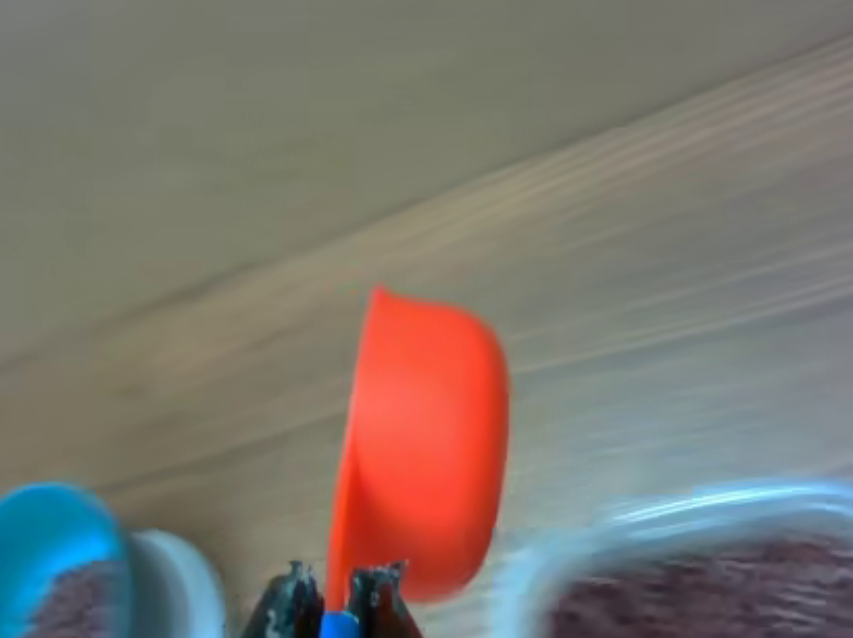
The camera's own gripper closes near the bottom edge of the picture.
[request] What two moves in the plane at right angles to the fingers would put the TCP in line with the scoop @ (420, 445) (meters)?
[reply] Move 0.011 meters to the right and 0.012 meters up to align with the scoop @ (420, 445).
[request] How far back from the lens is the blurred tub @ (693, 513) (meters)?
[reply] The blurred tub @ (693, 513) sits about 0.262 meters away.
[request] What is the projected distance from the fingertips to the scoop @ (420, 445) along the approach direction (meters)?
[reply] The scoop @ (420, 445) is 0.026 meters ahead.
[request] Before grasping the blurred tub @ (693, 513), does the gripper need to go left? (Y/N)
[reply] N.
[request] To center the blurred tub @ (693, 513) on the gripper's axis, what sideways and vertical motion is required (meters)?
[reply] The alignment correction needed for the blurred tub @ (693, 513) in gripper coordinates is 0.131 meters to the right and 0.090 meters down.
